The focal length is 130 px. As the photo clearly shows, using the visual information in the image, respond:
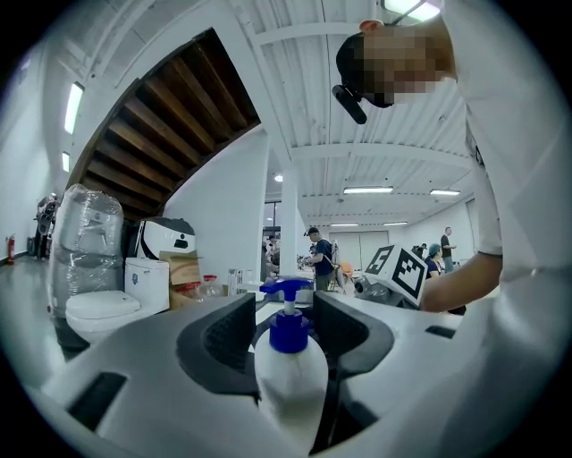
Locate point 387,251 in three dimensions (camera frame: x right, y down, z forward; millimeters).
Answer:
(152, 34, 173)

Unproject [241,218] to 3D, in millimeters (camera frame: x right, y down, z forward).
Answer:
(-457, -106, 1345)

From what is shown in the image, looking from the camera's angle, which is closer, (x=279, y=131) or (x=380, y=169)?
(x=279, y=131)

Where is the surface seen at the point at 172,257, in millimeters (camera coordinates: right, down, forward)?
(-851, 212, 830)

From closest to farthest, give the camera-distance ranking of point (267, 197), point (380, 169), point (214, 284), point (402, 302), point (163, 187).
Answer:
point (402, 302) → point (214, 284) → point (163, 187) → point (380, 169) → point (267, 197)

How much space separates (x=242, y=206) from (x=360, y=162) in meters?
2.390

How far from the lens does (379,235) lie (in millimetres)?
4786

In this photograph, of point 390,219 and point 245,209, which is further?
point 390,219

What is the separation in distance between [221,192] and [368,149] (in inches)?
90.35

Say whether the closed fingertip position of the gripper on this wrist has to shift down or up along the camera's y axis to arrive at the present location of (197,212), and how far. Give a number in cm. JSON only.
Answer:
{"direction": "up", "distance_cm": 25.8}

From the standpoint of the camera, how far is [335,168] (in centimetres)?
258.7

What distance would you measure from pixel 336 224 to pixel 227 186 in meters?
3.973

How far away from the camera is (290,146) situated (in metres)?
1.894

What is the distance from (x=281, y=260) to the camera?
2.006m

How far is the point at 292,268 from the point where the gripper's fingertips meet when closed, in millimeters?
1922

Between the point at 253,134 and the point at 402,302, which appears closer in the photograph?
the point at 402,302

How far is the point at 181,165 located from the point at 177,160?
3.44 inches

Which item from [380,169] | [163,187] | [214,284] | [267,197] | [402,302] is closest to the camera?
[402,302]

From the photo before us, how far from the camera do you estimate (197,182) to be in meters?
1.619

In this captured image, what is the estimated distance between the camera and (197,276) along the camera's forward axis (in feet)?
3.286

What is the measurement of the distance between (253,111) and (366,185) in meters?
3.033

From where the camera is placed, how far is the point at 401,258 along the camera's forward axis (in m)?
0.144

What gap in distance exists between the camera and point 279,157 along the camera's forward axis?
2.006m

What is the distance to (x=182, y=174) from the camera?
1486 mm

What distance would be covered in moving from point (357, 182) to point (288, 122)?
2.246 meters

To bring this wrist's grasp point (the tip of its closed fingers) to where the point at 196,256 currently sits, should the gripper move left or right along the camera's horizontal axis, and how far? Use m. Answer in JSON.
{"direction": "left", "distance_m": 0.820}

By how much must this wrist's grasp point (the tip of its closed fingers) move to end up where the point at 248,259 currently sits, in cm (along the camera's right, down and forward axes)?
(-37.1, 24.0, 112.8)
